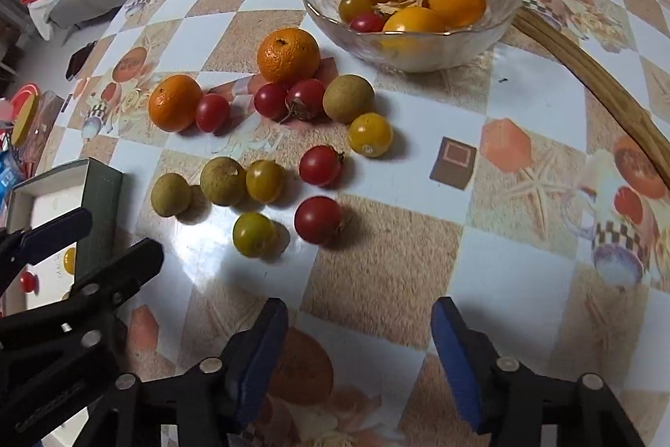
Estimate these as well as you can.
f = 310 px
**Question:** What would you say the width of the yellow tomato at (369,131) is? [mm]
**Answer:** 21

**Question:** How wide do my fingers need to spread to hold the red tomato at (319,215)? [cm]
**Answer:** 2.1

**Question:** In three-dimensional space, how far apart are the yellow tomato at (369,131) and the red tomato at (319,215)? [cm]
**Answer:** 4.6

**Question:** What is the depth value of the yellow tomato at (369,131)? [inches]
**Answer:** 5.5

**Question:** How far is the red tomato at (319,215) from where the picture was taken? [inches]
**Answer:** 5.3

